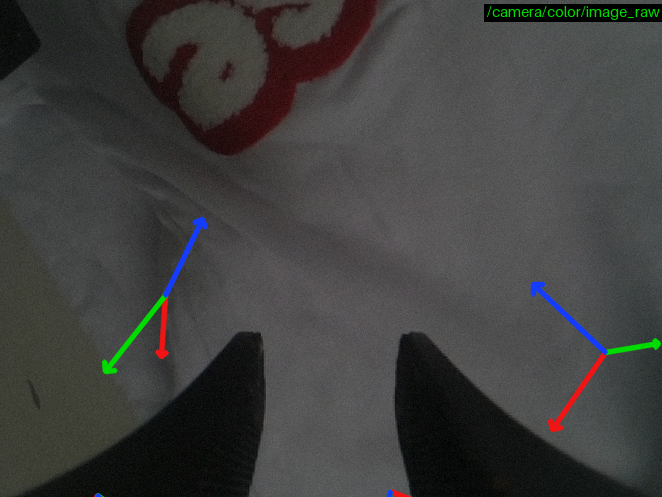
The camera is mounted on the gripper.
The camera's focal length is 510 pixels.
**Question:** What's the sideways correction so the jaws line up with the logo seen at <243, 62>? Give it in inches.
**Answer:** 1.1 to the left

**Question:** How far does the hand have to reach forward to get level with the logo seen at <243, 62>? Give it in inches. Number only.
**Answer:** 3.6

